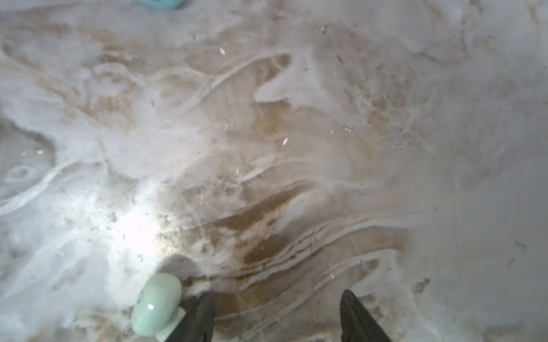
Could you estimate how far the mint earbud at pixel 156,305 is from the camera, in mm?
85mm
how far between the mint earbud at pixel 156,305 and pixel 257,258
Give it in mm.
42mm
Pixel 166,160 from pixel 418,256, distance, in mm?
122mm
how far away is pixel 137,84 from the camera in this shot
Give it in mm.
85mm
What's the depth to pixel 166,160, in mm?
89mm
